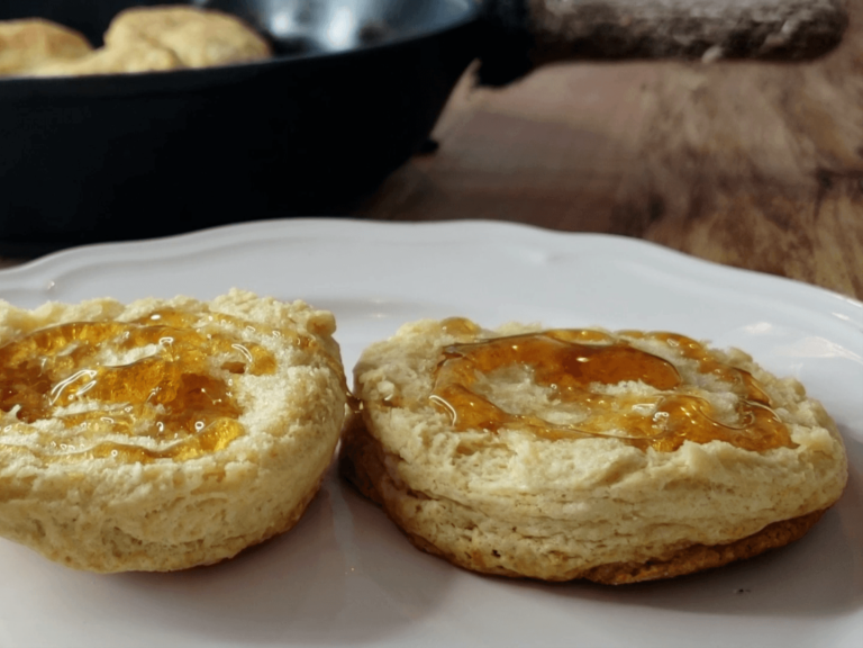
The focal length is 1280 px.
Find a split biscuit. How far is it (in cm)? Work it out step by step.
Location: (586, 450)
Opposite edges: (347, 429), (845, 474)
Size in pixels = sqrt((845 - 347)**2 + (474 - 429)**2) = 500 px
Real size ~ 7.2 cm
Depth = focal length * real size / size in pixels = 1280 * 7.2 / 500 = 18.4 cm
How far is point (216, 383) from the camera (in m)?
0.193
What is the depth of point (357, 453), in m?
0.200
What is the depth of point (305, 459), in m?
0.183
